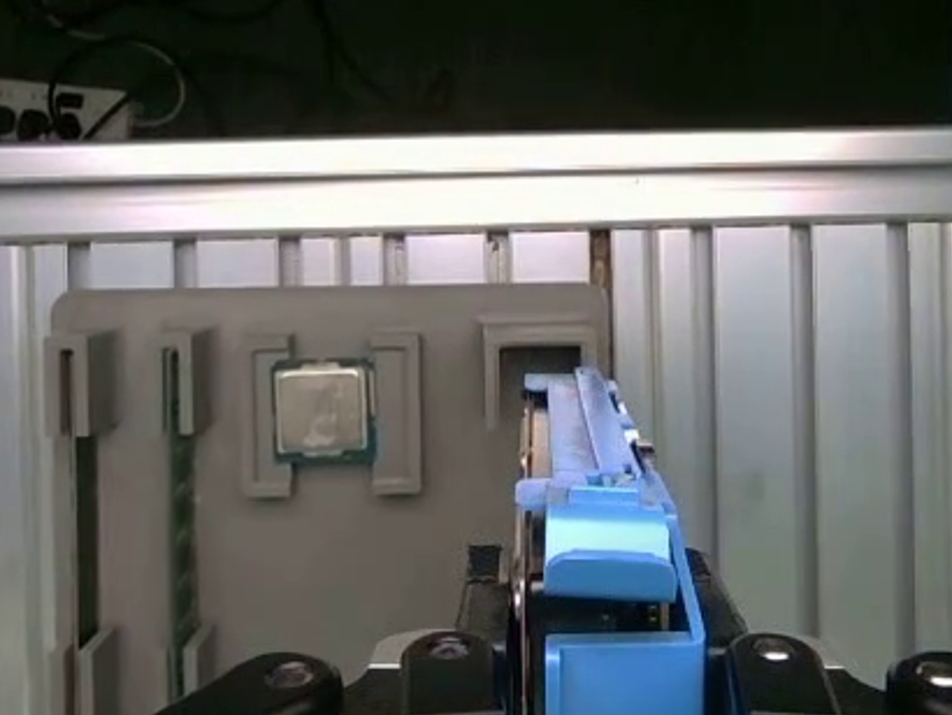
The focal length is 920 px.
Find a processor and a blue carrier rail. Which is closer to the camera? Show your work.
Processor: pixel (323, 409), depth ≈ 33.2 cm
Blue carrier rail: pixel (623, 692), depth ≈ 11.5 cm
Comparison: 11.5 < 33.2
Closer: blue carrier rail
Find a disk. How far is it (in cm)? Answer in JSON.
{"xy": [588, 458], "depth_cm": 16.4}
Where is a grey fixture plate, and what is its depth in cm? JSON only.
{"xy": [430, 330], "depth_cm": 34.3}
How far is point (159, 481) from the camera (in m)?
0.34
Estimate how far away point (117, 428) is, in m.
0.34
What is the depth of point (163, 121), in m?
1.17
